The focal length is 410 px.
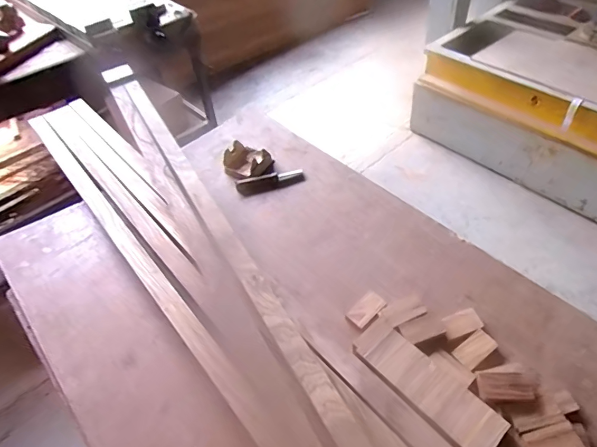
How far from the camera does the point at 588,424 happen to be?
654mm

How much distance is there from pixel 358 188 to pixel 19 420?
4.677 feet

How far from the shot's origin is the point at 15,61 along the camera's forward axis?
176.7 centimetres

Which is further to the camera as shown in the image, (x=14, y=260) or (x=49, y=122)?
(x=49, y=122)

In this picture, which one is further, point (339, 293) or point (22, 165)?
point (22, 165)

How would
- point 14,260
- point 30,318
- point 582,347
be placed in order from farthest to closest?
point 14,260 > point 30,318 > point 582,347

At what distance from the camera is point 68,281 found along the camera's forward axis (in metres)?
0.974

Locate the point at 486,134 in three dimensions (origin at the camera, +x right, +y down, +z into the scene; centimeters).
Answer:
(93.2, -44.2, 199.1)

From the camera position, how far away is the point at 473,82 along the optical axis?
1909mm

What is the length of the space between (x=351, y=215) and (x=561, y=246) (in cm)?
123.3

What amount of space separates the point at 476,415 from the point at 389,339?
188 millimetres

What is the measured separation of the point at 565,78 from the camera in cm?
184.9

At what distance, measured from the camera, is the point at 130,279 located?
953 millimetres

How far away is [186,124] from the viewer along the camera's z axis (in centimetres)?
253.2

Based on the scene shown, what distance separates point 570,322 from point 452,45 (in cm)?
171.9

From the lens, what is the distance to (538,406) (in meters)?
0.658

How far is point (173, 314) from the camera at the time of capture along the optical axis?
0.851 meters

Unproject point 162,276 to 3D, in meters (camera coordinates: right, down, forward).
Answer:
(-0.292, 0.114, 0.917)

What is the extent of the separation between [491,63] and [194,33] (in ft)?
4.672

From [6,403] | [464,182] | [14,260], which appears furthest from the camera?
[464,182]

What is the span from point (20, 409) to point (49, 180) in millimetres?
1138

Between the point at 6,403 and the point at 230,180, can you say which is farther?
the point at 6,403

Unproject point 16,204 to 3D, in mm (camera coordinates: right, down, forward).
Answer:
(-1366, -92, 2107)
